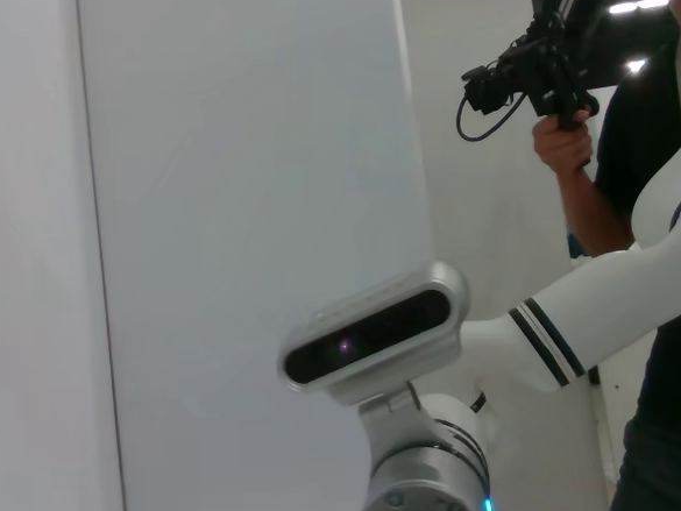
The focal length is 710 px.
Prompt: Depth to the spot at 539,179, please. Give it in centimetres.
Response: 174.3 cm.

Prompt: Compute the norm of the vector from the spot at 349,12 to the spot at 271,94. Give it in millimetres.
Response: 131 mm.

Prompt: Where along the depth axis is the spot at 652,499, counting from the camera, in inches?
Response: 37.6 in.

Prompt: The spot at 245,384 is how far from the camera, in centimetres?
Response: 82.2 cm.

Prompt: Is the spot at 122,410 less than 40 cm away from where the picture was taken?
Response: No.

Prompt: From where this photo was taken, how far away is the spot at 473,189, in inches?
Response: 69.6 in.

